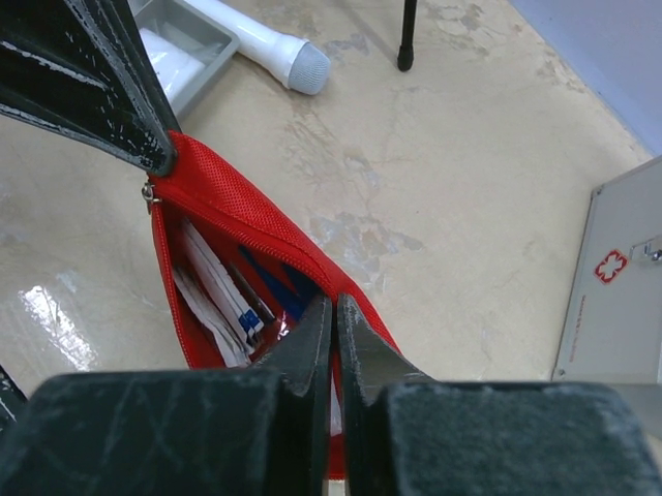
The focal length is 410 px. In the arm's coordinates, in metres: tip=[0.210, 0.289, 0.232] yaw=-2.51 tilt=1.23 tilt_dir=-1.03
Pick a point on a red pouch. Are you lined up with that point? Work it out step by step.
Red pouch: pixel (205, 191)
Where the gripper would land if lowered vertically: (278, 359)
Gap right in the image ≈ -0.051 m
Gap up in the image ≈ 0.041 m
Image right, in the arm's axes = (cos(yaw), sin(yaw)) = (cos(-2.51), sin(-2.51)) = (-0.807, -0.590)
Image up, in the arm's axes = (-sin(yaw), cos(yaw)) = (0.590, -0.807)
Move = gap right * image right + gap up * image up = -0.051 * (-0.807, -0.590) + 0.041 * (0.590, -0.807) = (0.065, -0.003) m
New position = tip + move = (0.210, 0.289) + (0.065, -0.003) = (0.275, 0.286) m
Length of the move = sqrt(0.065^2 + (-0.003)^2) = 0.065 m
Lined up (within 0.02 m)? 0.065 >= 0.02, so no
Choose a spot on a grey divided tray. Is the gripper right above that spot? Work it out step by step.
Grey divided tray: pixel (173, 20)
Where the gripper would land if lowered vertically: (278, 359)
Gap right in the image ≈ -0.123 m
Gap up in the image ≈ 0.319 m
Image right, in the arm's axes = (cos(yaw), sin(yaw)) = (cos(-2.51), sin(-2.51)) = (-0.807, -0.590)
Image up, in the arm's axes = (-sin(yaw), cos(yaw)) = (0.590, -0.807)
Move = gap right * image right + gap up * image up = -0.123 * (-0.807, -0.590) + 0.319 * (0.590, -0.807) = (0.287, -0.185) m
New position = tip + move = (0.210, 0.289) + (0.287, -0.185) = (0.497, 0.104) m
Length of the move = sqrt(0.287^2 + (-0.185)^2) = 0.341 m
Lined up (within 0.02 m)? 0.341 >= 0.02, so no
